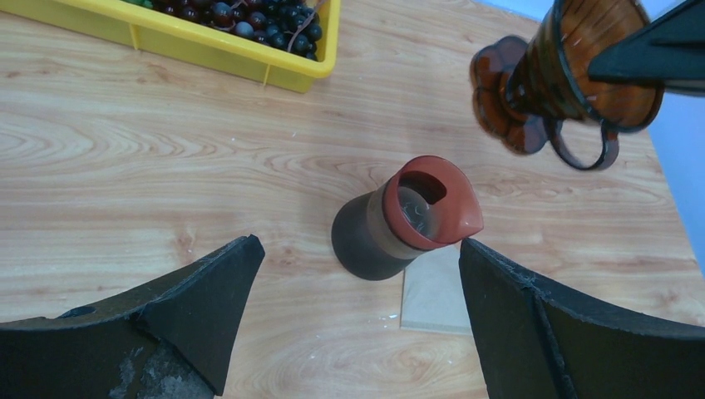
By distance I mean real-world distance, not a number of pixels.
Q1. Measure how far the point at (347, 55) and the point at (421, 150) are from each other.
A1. Around 15.4 cm, point to point.

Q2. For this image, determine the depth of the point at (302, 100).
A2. Somewhere near 41.2 cm.

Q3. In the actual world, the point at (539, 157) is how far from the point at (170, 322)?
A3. The distance is about 55.9 cm.

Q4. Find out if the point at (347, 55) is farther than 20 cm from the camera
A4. Yes.

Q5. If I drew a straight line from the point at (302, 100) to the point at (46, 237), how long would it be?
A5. My estimate is 26.7 cm.

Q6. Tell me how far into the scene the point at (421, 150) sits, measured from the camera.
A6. It's 45.3 cm away.

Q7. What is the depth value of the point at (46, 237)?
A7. Roughly 28.1 cm.

